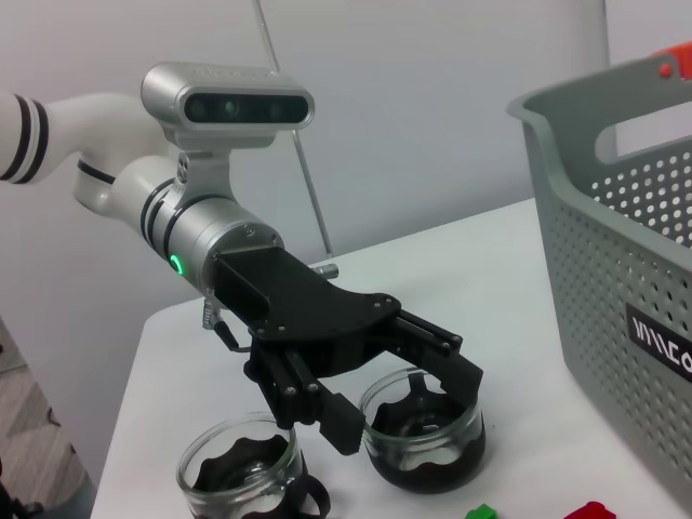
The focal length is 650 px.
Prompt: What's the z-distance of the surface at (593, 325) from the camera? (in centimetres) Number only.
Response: 38.1

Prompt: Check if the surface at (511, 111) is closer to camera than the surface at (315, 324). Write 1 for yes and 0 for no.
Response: 0

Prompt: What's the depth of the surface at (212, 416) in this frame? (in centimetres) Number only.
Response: 53.3

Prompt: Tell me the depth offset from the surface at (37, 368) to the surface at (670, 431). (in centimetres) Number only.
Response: -49.2

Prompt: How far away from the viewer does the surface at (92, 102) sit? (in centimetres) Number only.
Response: 43.0

